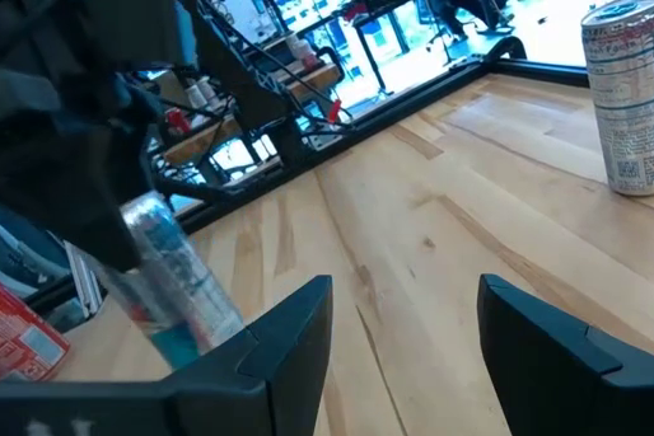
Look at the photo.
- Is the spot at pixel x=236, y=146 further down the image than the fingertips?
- Nope.
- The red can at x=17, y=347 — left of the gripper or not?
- yep
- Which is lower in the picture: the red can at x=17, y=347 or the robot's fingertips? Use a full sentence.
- The red can at x=17, y=347 is lower in the picture.
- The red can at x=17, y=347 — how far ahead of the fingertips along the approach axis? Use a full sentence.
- To be level with the red can at x=17, y=347, the gripper must still advance 206 millimeters.
